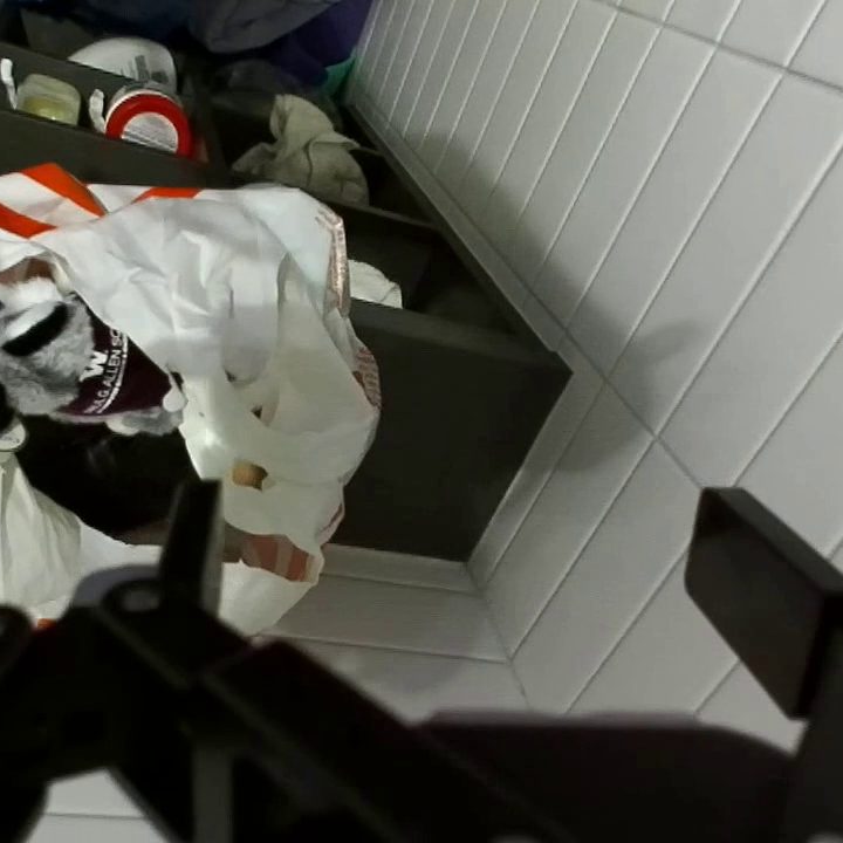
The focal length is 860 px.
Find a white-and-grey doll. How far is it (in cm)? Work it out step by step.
Position in the image: (57, 367)
Edges: (52, 269), (55, 418)
Apparent span = sqrt((55 - 52)**2 + (418 - 269)**2) = 149 px
Real span ~ 7.3 cm
Depth = focal length * real span / apparent span = 860 * 7.3 / 149 = 42.1 cm
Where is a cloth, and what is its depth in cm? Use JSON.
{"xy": [307, 162], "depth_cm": 113.4}
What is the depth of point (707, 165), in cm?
58.3
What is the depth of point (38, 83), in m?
1.004
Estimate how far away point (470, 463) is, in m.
0.716
